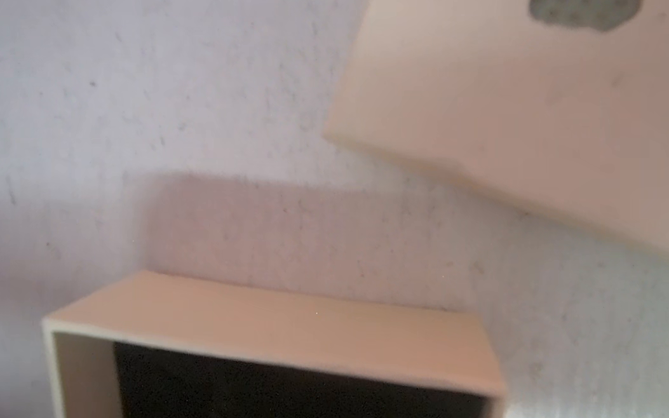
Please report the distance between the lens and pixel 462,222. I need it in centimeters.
10 centimeters
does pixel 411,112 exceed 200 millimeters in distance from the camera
no
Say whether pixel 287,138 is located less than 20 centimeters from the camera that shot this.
yes
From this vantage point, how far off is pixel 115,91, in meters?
0.11 meters
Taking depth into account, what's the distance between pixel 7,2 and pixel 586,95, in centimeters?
13 centimeters
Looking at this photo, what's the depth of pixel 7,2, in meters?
0.11 meters
